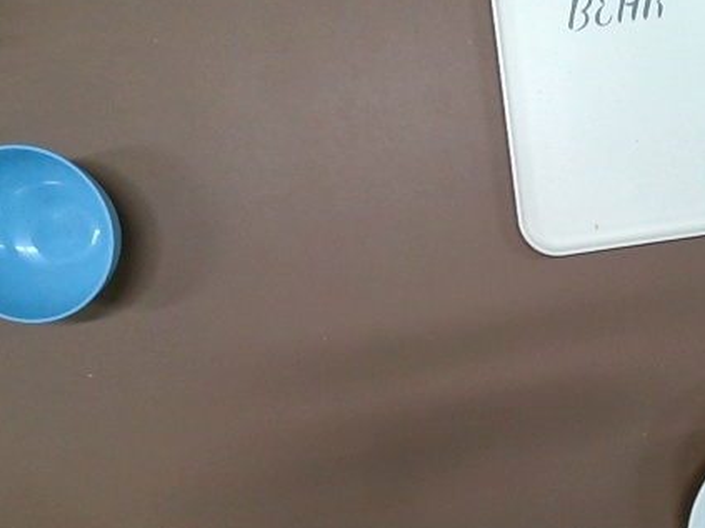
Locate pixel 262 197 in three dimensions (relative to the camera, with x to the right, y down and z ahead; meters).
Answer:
(-0.074, -0.055, 0.559)

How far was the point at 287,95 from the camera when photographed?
549 mm

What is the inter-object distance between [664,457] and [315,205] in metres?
0.38

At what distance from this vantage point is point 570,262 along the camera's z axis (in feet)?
1.77

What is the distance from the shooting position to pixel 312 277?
56.1 cm

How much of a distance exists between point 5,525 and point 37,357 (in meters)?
0.16

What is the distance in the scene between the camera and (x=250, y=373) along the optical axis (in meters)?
0.57

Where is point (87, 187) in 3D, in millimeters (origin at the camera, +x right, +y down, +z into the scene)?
(-210, -60, 547)

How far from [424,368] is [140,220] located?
10.68 inches

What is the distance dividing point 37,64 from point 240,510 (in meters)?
0.41

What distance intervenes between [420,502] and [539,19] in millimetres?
428

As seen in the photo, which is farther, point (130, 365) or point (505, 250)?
point (130, 365)

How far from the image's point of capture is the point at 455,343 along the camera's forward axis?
55.5 centimetres

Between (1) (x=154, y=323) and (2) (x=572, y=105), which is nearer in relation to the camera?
(2) (x=572, y=105)

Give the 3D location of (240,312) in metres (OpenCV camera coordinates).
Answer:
(-0.095, 0.042, 0.570)

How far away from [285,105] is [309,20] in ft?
0.23

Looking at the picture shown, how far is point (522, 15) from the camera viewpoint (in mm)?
523

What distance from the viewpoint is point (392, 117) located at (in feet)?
1.78

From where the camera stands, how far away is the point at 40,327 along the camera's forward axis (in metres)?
0.59

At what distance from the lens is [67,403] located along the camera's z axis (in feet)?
1.94

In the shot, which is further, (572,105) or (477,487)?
(477,487)
